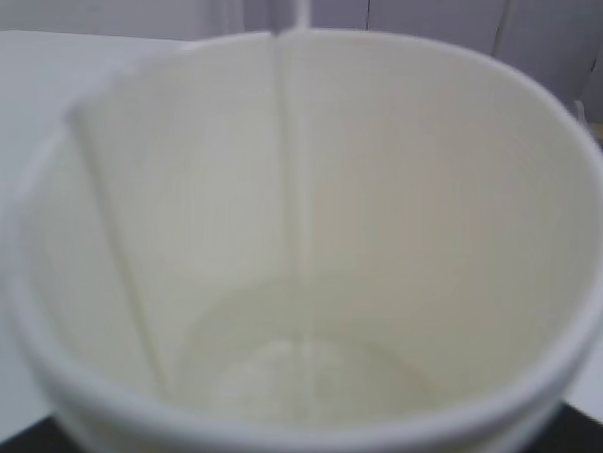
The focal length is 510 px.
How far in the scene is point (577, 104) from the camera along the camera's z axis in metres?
1.65

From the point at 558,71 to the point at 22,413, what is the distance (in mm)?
1748

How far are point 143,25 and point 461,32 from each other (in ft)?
3.55

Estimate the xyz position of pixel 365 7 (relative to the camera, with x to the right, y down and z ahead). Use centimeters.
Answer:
(18.1, -62.0, 143.8)

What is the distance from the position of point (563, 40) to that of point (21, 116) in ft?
5.17

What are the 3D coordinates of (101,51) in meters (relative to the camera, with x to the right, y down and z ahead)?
(-0.205, -0.179, 0.522)

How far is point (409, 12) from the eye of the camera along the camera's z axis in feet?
4.79

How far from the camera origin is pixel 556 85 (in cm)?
162.7

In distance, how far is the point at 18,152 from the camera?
1.203 feet

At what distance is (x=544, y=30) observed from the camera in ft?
4.93

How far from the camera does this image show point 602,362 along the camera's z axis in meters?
0.23

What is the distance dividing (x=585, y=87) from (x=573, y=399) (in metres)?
1.70

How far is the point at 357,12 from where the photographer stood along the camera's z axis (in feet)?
4.77

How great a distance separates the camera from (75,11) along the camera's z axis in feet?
2.09

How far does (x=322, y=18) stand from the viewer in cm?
145.0

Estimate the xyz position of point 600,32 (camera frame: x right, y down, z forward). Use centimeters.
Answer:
(88.7, -57.5, 151.0)

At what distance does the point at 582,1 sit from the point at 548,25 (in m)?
0.10
